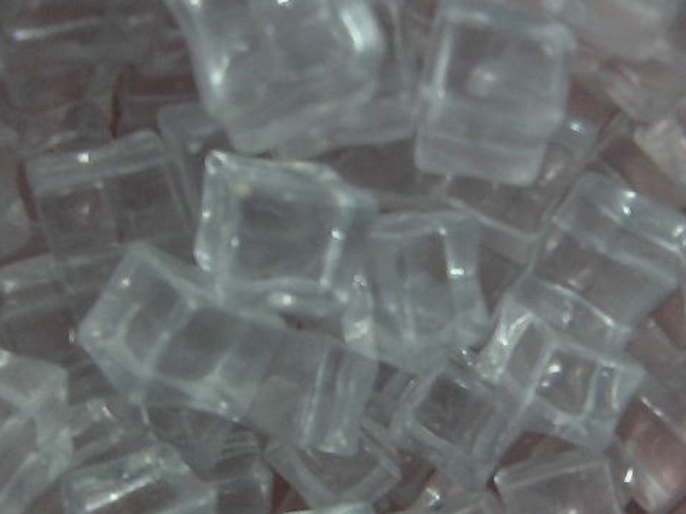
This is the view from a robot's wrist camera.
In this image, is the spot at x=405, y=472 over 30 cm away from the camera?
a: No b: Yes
a: No
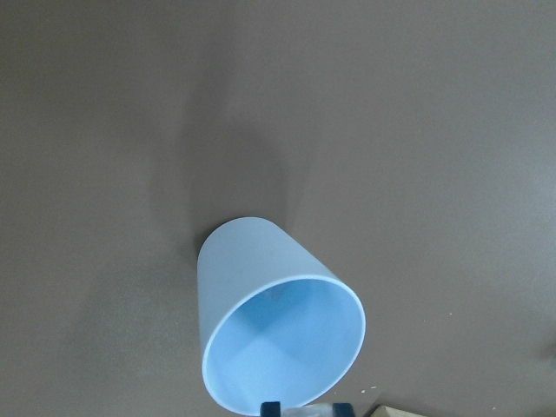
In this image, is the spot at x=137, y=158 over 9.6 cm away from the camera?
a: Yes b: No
a: Yes
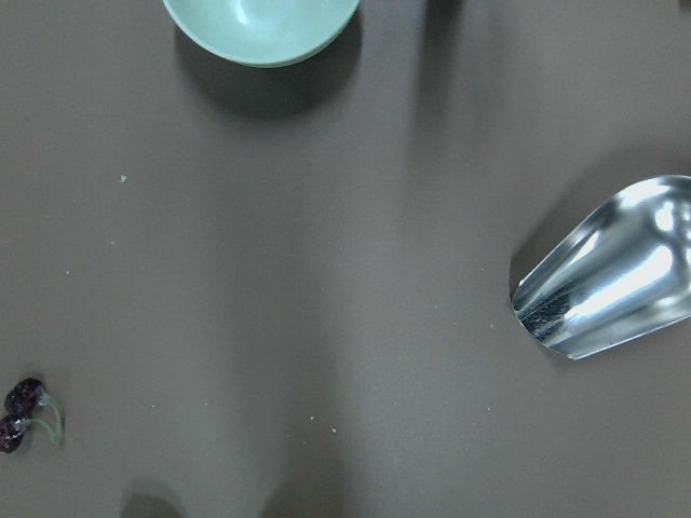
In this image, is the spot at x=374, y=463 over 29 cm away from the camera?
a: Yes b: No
a: Yes
